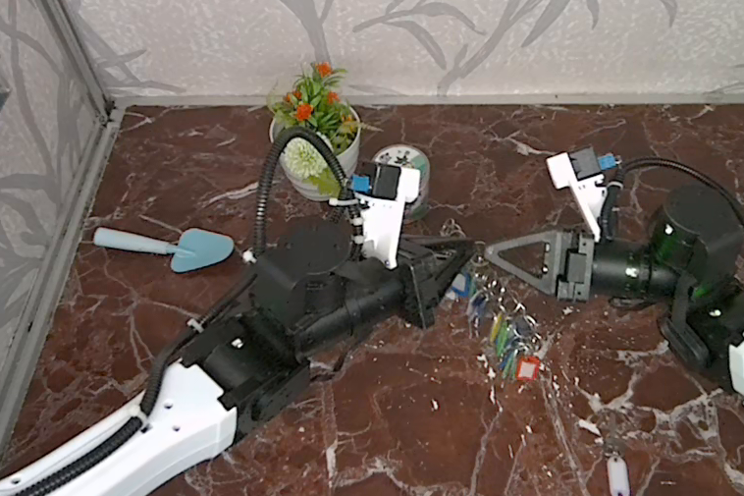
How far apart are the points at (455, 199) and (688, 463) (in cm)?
47.3
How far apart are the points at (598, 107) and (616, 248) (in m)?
0.592
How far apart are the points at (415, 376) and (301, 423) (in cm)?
15.3
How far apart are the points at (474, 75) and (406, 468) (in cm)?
65.9
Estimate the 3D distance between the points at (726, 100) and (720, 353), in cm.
77.4
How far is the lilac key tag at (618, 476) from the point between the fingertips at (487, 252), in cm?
34.8
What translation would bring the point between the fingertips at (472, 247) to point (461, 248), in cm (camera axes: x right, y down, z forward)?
-1.2, 0.0, -1.3
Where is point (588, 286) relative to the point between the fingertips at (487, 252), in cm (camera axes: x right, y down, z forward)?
8.6, 2.3, -6.3
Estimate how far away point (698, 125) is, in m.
1.214
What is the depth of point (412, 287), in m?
0.628
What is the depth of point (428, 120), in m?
1.220
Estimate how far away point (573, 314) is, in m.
0.984
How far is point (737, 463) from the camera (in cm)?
85.9
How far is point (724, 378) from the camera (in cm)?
61.5
